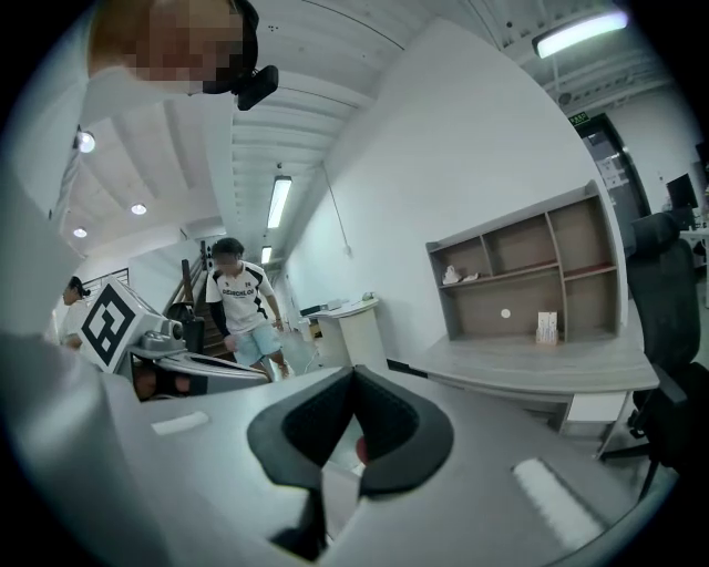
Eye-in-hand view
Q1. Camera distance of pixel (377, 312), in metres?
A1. 1.633 m.

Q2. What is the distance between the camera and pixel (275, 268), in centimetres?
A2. 477.3 cm.

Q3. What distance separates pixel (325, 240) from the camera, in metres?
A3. 2.244 m.

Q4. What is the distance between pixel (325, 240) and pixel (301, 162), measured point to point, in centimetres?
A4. 108.7 cm.

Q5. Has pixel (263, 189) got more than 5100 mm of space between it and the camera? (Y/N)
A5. N.

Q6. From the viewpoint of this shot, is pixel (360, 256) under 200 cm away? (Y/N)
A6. Y.

